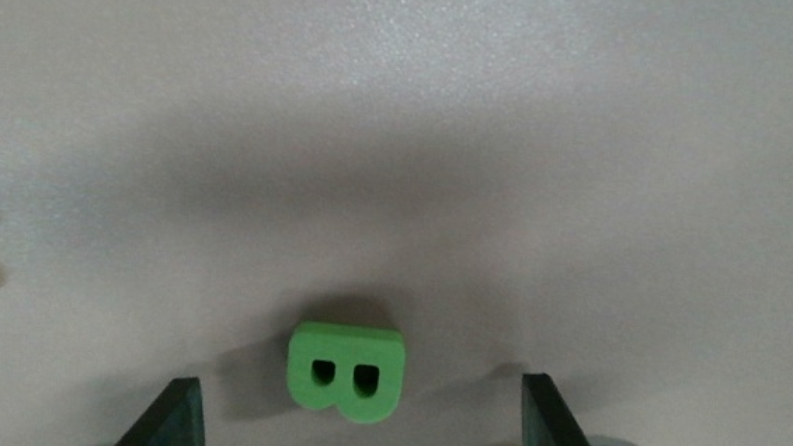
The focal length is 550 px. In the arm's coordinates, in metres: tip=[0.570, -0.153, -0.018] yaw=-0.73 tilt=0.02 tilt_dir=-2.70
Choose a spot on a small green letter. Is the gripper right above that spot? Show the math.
Small green letter: pixel (344, 366)
Spot straight below the gripper: (362, 384)
Gap right in the picture ≈ -0.003 m
Gap up in the picture ≈ 0.016 m
Picture right, in the arm's axes = (cos(yaw), sin(yaw)) = (cos(-0.73), sin(-0.73)) = (0.745, -0.667)
Picture up, in the arm's axes = (-sin(yaw), cos(yaw)) = (0.667, 0.745)
Move = gap right · picture right + gap up · picture up = -0.003 · (0.745, -0.667) + 0.016 · (0.667, 0.745) = (0.008, 0.014) m
Goal = tip + move = (0.570, -0.153) + (0.008, 0.014) = (0.578, -0.139) m
Distance to move = √(0.008² + 0.014²) = 0.016 m
Lined up (within 0.02 m)? 0.016 < 0.02, so yes
